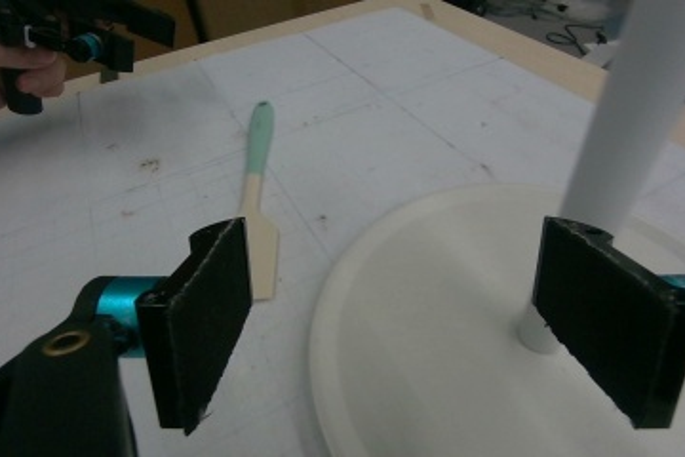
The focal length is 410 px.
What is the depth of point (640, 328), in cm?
7.0
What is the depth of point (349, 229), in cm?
25.2
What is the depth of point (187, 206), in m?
0.282
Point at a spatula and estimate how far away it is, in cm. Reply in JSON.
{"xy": [255, 200], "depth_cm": 27.7}
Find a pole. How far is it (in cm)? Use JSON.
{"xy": [642, 105], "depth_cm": 10.1}
